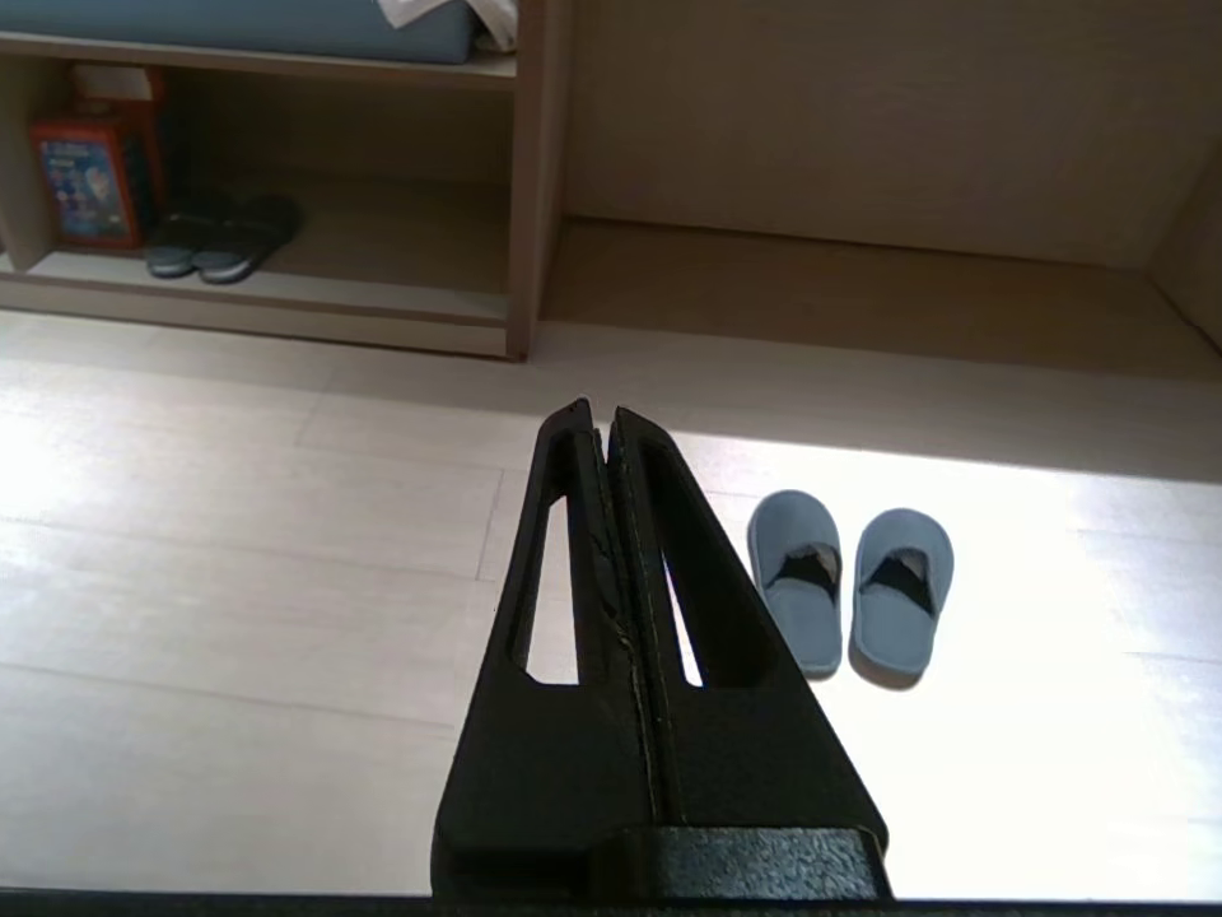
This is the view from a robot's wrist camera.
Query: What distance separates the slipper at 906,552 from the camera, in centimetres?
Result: 95.1 cm
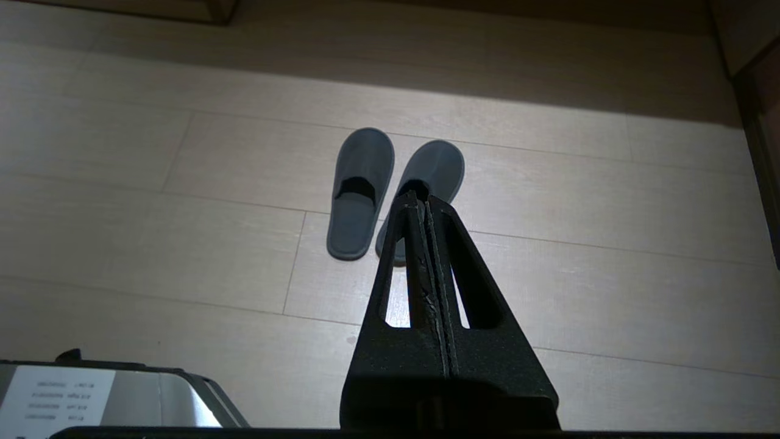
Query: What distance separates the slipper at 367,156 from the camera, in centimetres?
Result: 73.6 cm
